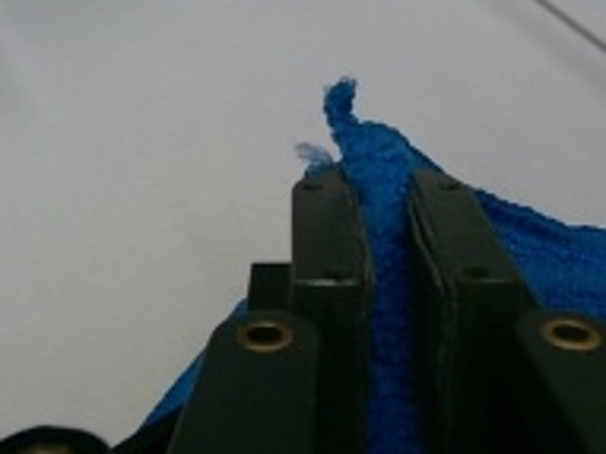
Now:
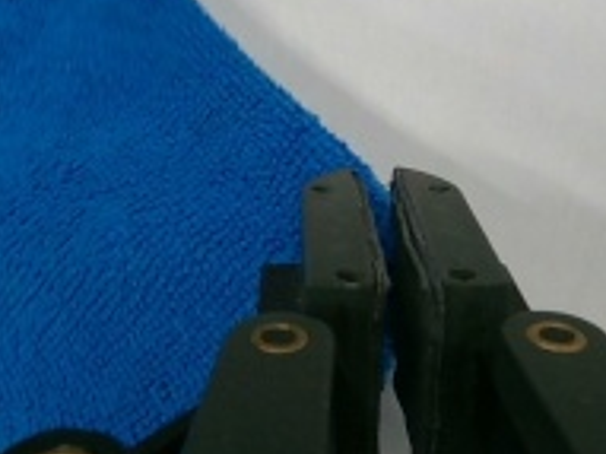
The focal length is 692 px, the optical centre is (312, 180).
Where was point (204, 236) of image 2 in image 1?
out of view
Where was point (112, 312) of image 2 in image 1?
out of view
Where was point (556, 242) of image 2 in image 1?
out of view
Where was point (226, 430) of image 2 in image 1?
on the gripper
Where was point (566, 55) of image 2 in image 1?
out of view
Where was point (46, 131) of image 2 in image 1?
hidden
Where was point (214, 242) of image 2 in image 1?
out of view
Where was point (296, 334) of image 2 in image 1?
on the gripper
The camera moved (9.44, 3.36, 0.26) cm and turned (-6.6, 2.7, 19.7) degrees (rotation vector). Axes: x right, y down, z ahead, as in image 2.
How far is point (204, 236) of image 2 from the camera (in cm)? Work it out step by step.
Same point in image 1: out of view, so can't triangulate
Depth ≈ 12.0 cm
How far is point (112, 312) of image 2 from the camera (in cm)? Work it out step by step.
Same point in image 1: out of view, so can't triangulate
Depth ≈ 11.6 cm
